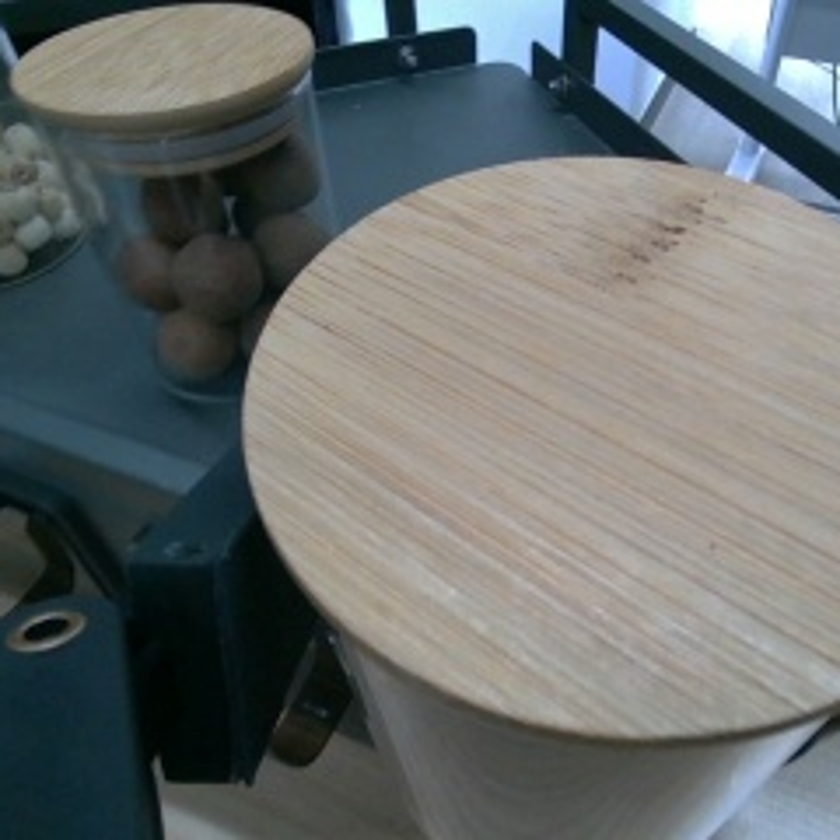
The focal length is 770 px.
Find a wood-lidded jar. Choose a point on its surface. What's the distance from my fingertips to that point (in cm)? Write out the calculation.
Where the fingertips would meet: at (574, 467), depth ≈ 11.2 cm
Wood-lidded jar: at (166, 89), depth ≈ 15.2 cm
Forward = object depth - fingertip depth = 15.2 - 11.2 = 4.0 cm
Right of the fingertips ≈ -7.9 cm
Down from the fingertips ≈ -7.4 cm
Straight-line distance = √(forward² + right² + down²) = √(4.0² + (-7.9)² + (-7.4)²) = 11.5 cm
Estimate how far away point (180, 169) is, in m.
0.158
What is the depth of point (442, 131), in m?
0.315
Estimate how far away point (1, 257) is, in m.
0.234
